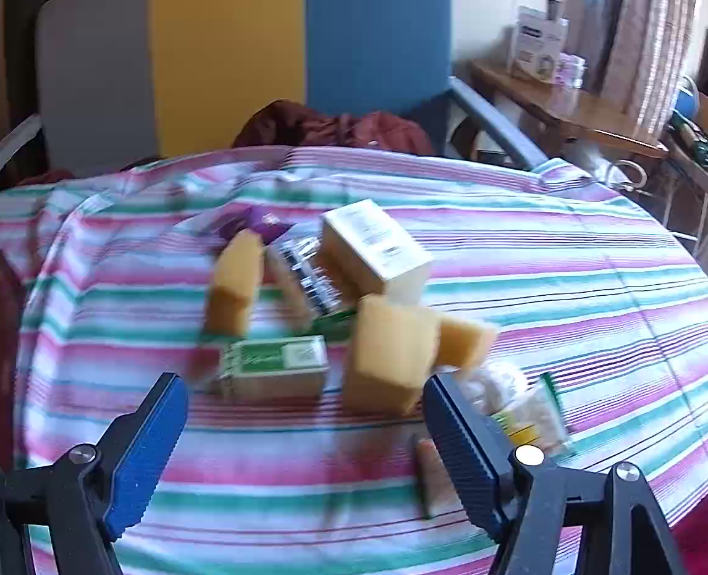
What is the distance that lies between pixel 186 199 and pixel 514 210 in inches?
16.05

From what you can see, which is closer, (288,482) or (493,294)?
(288,482)

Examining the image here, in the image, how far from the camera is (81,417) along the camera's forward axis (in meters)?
0.213

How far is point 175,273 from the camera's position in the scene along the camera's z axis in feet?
1.067

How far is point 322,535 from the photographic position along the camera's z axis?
0.638 feet

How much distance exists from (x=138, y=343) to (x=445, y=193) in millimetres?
391

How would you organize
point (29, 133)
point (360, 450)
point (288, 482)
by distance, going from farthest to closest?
point (29, 133) > point (360, 450) > point (288, 482)

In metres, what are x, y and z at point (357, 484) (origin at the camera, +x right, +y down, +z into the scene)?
(0.005, 0.127, 0.222)

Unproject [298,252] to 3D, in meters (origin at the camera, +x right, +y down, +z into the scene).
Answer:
(-0.050, -0.031, 0.339)

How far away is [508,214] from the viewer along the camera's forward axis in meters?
0.456

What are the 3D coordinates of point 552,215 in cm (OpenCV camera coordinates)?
(28.0, -9.6, 47.1)

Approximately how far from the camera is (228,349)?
0.813 ft

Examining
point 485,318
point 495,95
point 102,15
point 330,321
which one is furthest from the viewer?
point 495,95

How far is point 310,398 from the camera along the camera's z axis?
10.35 inches

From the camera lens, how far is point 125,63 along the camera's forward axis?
686mm

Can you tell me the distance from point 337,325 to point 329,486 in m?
0.131

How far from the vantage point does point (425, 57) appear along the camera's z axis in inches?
31.79

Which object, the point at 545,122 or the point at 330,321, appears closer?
the point at 330,321

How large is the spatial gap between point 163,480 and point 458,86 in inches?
40.26

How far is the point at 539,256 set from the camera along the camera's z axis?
40.6cm

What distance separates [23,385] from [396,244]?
0.337m

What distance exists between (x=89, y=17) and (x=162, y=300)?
0.896 metres
